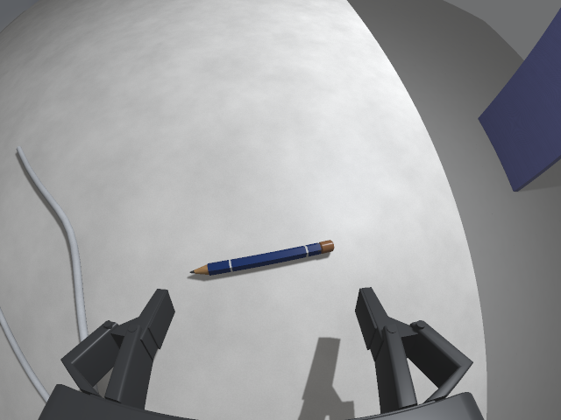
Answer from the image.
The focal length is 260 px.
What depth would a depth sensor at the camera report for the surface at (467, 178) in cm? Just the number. 106.0
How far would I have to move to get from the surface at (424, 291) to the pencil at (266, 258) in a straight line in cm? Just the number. 12.0
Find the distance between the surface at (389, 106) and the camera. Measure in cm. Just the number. 25.1
